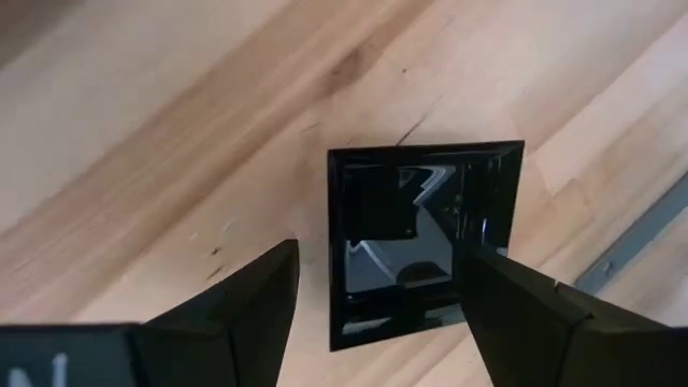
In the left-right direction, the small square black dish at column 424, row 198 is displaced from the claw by 0.6 in right.
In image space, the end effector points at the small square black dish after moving up.
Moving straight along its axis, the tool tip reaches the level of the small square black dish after 0.3 in.
